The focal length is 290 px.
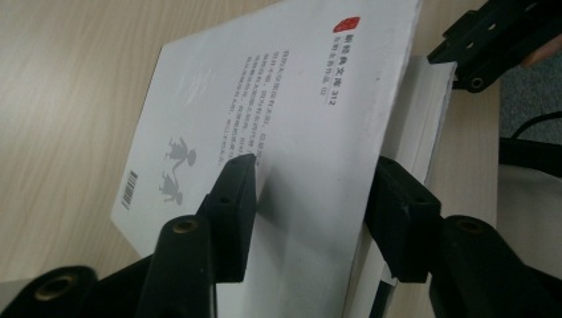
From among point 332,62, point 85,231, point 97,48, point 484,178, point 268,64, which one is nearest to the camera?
point 332,62

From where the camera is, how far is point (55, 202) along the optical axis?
271 mm

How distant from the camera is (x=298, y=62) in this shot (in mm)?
140

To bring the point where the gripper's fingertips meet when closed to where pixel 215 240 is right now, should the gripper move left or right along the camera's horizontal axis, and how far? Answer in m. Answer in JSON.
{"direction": "left", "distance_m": 0.027}

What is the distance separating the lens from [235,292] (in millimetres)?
120

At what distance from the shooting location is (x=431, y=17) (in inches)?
10.95

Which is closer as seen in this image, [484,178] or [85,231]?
[484,178]

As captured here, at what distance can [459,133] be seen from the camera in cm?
24.9

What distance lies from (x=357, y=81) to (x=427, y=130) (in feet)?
0.135

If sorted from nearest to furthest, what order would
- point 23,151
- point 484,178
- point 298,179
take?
1. point 298,179
2. point 484,178
3. point 23,151

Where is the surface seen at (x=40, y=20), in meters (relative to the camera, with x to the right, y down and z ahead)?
(-0.282, -0.163, 0.335)

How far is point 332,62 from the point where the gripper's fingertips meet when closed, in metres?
0.053

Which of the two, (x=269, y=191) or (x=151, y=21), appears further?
(x=151, y=21)

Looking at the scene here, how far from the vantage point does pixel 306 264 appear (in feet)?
0.310

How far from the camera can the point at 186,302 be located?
0.159ft

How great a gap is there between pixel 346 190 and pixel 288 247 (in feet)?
0.096

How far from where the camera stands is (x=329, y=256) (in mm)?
90

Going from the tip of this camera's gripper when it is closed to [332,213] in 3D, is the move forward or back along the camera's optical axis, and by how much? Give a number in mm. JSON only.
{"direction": "back", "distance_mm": 22}

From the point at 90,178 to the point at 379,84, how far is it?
28.5cm

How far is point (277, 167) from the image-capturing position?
116 mm

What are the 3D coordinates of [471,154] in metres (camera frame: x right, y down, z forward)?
(0.162, -0.004, 0.243)

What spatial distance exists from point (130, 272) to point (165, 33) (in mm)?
310

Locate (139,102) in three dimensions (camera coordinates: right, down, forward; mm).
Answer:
(-144, -58, 292)

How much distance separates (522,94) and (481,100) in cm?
93.6

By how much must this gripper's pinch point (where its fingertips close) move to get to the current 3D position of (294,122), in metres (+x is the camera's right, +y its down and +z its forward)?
(-0.003, -0.024, 0.018)

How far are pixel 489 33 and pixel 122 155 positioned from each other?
29.4 centimetres
